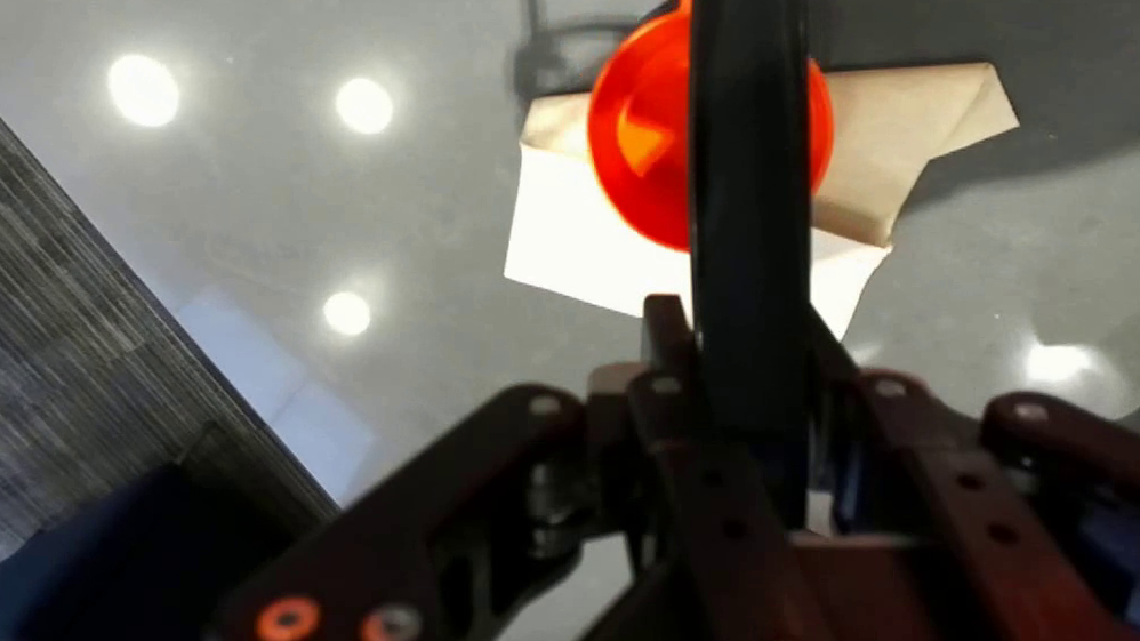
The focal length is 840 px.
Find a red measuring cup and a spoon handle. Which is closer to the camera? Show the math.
Red measuring cup: at (641, 144), depth ~ 32.8 cm
Spoon handle: at (752, 120), depth ~ 13.4 cm
Compare the depths: 13.4 < 32.8
Closer to the camera: spoon handle
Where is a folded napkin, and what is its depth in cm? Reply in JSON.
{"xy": [584, 222], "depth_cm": 39.6}
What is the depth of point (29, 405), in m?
2.060
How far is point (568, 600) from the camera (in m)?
0.543
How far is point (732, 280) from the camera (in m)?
0.135
